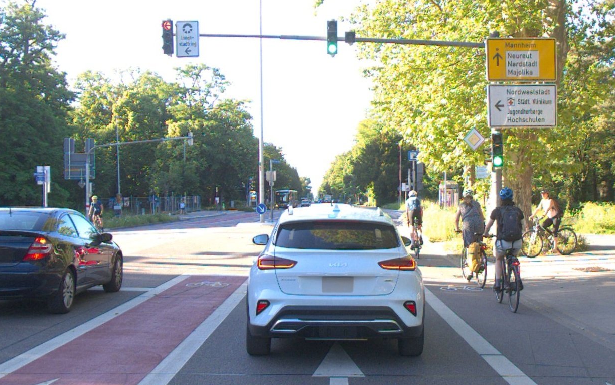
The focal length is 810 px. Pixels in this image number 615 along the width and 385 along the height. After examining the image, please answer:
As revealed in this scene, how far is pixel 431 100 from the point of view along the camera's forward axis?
25.4 m

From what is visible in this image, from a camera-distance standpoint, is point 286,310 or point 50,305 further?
point 50,305

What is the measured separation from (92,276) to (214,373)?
5710 millimetres

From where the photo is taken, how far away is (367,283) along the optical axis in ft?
24.6

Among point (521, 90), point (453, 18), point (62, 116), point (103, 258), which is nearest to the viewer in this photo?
point (103, 258)

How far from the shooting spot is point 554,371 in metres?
7.52

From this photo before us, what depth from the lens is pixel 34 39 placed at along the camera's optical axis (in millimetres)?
61700

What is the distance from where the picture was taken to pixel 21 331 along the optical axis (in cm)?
1000

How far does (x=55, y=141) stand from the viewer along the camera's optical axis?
2544 inches

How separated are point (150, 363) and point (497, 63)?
1453 cm

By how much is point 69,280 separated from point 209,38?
422 inches

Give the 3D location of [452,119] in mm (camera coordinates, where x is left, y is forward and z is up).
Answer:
(-3964, 21996, 1900)

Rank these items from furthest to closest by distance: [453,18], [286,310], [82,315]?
[453,18] > [82,315] > [286,310]

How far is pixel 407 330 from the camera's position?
745cm

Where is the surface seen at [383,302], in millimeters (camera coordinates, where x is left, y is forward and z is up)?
(-713, 7484, -975)

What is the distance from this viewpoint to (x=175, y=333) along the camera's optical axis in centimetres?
975

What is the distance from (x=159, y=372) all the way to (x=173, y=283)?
813cm

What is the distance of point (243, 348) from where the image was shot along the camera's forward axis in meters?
8.75

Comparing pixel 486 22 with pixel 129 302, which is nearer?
pixel 129 302

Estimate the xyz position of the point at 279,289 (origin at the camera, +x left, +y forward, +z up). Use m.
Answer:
(0.26, 7.59, -0.86)

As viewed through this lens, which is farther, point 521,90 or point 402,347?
point 521,90

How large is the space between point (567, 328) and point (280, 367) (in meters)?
4.35

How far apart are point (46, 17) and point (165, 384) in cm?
6184
